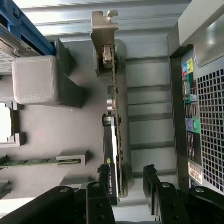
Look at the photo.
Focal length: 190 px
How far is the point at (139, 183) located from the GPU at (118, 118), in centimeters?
About 12.8 cm.
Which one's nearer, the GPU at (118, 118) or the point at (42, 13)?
The GPU at (118, 118).
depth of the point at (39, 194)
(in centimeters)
About 25.8 cm.
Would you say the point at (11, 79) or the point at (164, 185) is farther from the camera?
The point at (11, 79).
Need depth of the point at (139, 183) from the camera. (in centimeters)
About 26.0 cm.
